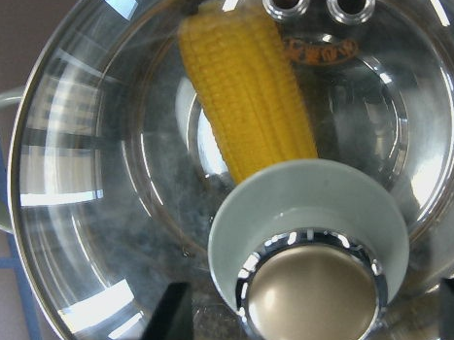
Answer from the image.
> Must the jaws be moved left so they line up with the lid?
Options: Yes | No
No
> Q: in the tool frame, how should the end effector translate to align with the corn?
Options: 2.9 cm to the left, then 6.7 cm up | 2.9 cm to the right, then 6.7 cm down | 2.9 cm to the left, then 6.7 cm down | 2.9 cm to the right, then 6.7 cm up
2.9 cm to the left, then 6.7 cm up
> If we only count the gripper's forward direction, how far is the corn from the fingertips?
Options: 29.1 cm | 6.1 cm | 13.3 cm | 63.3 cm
6.1 cm
